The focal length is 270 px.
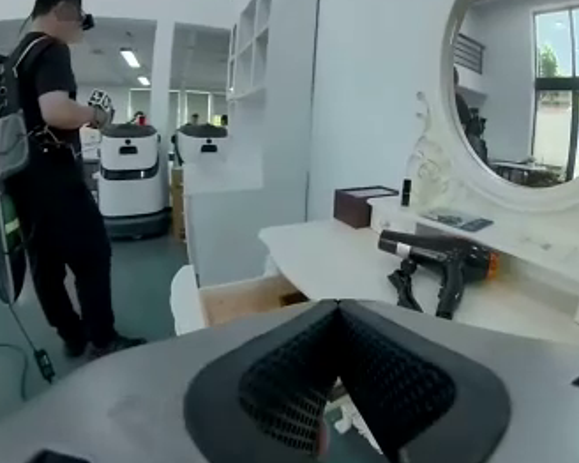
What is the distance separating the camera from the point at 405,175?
2.395 feet

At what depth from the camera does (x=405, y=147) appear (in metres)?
0.76

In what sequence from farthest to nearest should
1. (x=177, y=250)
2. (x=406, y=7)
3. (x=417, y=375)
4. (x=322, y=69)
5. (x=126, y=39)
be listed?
(x=126, y=39) > (x=177, y=250) > (x=322, y=69) > (x=406, y=7) > (x=417, y=375)

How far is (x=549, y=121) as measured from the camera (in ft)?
1.19

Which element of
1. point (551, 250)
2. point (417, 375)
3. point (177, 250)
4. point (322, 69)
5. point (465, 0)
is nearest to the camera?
point (417, 375)

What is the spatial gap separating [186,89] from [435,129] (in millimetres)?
3799

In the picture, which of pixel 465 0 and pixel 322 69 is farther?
pixel 322 69

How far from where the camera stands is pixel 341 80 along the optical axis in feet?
3.28

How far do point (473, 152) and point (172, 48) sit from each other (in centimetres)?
349.5

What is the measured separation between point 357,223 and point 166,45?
333.7cm

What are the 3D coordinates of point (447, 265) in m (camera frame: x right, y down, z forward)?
(0.282, 0.073, 0.439)

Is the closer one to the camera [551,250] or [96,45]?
[551,250]

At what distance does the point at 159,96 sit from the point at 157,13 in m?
1.04

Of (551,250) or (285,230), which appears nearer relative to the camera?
(551,250)

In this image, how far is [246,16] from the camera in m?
1.43

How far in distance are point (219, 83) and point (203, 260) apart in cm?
324.6

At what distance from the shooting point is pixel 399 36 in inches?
26.34

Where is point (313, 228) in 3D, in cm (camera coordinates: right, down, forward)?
(6.9, -0.7, 78.2)

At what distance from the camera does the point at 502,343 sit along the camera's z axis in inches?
2.59

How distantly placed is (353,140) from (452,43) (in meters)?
0.54

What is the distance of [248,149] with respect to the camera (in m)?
1.88

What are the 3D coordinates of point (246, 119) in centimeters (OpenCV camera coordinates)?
(-32.6, -78.4, 178.8)

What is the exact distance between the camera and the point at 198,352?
81 millimetres
